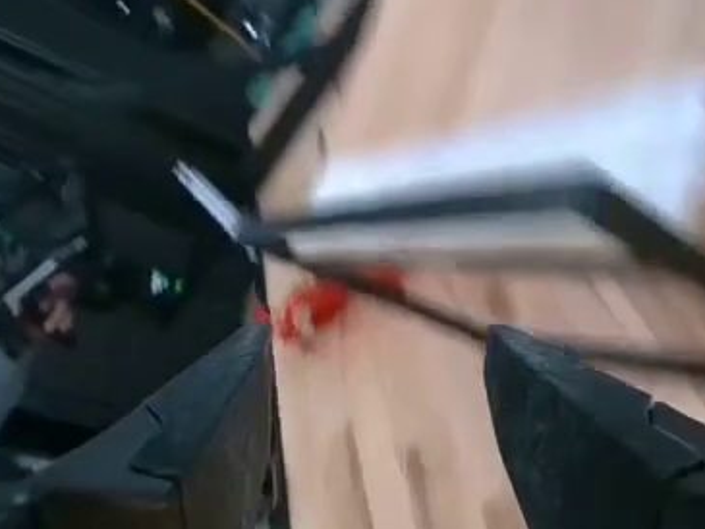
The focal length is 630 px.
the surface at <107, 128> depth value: 73.1 cm
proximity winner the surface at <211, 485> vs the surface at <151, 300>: The surface at <211, 485>
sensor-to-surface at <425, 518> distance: 39.1 cm
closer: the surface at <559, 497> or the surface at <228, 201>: The surface at <559, 497>
